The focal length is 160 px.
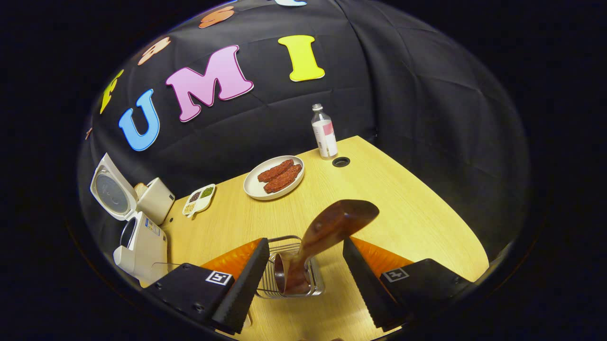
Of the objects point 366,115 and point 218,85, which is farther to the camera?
point 366,115

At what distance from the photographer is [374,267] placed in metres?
0.077

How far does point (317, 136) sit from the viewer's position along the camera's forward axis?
0.431 m

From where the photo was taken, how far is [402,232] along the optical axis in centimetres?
20.0

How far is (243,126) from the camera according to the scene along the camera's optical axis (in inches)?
21.77

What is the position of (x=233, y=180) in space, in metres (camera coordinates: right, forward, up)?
(-0.270, 0.540, -0.025)

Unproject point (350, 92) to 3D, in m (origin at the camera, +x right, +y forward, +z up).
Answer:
(0.217, 0.585, 0.436)

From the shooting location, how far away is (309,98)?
0.561m

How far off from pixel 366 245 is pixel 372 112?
30.41 inches

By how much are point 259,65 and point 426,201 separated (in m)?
0.724

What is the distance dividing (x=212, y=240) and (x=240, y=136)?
1.510 feet

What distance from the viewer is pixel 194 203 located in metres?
0.450

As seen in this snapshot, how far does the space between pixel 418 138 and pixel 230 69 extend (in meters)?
0.857

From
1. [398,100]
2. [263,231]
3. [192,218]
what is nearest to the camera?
[263,231]

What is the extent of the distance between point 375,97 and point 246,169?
0.751 meters

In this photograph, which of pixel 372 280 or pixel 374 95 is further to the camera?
pixel 374 95

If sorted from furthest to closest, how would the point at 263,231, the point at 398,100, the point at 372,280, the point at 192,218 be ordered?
the point at 398,100 > the point at 192,218 > the point at 263,231 > the point at 372,280

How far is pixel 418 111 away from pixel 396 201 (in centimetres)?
50.5

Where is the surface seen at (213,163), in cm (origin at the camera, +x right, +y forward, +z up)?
(-40.8, 59.5, 6.1)

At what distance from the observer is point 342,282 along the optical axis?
166 millimetres

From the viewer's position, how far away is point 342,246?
22.2 centimetres

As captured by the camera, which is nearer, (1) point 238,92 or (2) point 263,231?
(2) point 263,231

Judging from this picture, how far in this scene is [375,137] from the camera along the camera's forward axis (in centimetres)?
75.9
